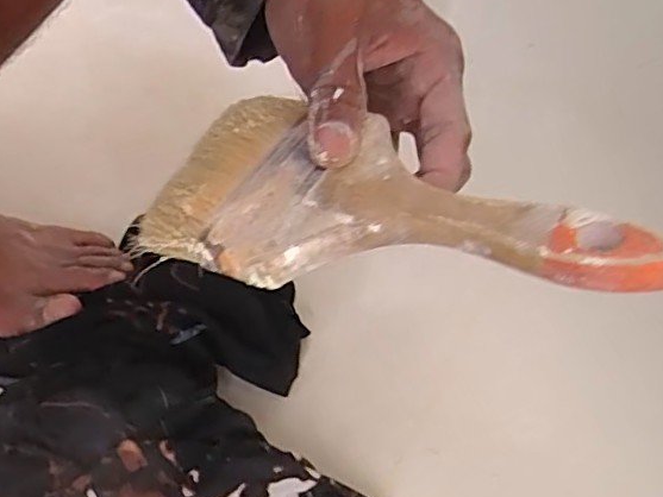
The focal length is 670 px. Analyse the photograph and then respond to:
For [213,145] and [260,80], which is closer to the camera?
[213,145]

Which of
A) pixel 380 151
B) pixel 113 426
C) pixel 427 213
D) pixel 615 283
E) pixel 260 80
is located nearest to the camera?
pixel 615 283

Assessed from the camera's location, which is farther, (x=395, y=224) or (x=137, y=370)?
(x=137, y=370)

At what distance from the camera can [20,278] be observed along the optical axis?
0.418m

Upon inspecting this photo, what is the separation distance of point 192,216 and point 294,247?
5.1 cm

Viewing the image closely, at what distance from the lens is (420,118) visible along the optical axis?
0.995ft

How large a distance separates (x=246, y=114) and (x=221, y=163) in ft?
0.102

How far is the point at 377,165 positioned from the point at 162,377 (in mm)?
170

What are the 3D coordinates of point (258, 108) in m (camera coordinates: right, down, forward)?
(-0.034, -0.066, 0.315)

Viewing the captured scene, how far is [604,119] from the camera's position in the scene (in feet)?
4.182

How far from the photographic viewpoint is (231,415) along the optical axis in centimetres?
37.2

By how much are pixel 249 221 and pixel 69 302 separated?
178mm

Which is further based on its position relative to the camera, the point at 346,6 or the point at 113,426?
the point at 113,426

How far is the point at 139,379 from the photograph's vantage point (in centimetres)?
35.3

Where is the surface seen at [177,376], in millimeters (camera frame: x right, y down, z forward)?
(-83, 69, 360)

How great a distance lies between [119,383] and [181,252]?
0.111 meters

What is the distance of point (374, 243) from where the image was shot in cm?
26.1

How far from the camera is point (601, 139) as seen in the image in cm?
122.4

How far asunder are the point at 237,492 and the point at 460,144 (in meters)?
0.200

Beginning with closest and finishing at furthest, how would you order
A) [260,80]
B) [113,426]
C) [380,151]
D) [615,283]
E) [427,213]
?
[615,283], [427,213], [380,151], [113,426], [260,80]

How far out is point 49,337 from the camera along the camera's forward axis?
0.384 meters

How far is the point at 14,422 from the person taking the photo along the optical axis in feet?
1.102

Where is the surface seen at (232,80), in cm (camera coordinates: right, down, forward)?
(-9.6, -16.4, 64.8)
